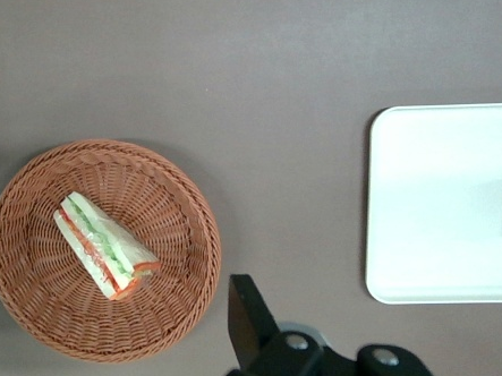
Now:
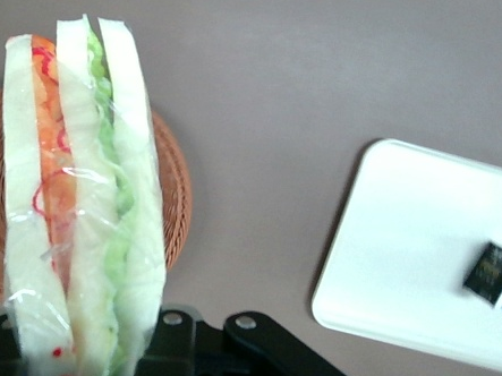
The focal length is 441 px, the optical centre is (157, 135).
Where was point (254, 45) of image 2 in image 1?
[232, 61]
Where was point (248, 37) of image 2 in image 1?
[225, 55]
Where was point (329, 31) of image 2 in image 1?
[298, 25]
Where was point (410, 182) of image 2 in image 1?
[427, 142]
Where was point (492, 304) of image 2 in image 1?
out of view
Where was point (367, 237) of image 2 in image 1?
[401, 206]
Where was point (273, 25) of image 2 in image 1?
[244, 37]
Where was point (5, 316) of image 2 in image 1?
on the gripper
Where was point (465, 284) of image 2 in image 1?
out of view
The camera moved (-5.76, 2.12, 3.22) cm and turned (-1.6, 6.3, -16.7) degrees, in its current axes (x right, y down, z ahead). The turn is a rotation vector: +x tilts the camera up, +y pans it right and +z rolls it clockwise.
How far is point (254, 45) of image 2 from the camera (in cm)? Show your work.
Same point in image 1: (232, 61)
Lens distortion: small
Corrected for the turn = (232, 61) rotated by (1.6, -6.3, 16.7) degrees = (203, 67)
Disparity in x = 203 - 254 = -51 px
Pixels from centre = 203 - 157 = 46 px
Depth = (focal length * move right - pixels from centre * move ahead) / disparity = (441 * (-5.76) - 46 * 3.22) / (-51) = (-2540.16 - 148.12) / (-51) = -2688.28 / (-51) = 52.7 cm
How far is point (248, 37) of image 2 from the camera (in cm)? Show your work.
Same point in image 1: (225, 55)
Lens distortion: small
Corrected for the turn = (225, 55) rotated by (1.6, -6.3, 16.7) degrees = (198, 59)
Disparity in x = 198 - 248 = -50 px
Pixels from centre = 198 - 157 = 41 px
Depth = (focal length * move right - pixels from centre * move ahead) / disparity = (441 * (-5.76) - 41 * 3.22) / (-50) = (-2540.16 - 132.02) / (-50) = -2672.18 / (-50) = 53.4 cm
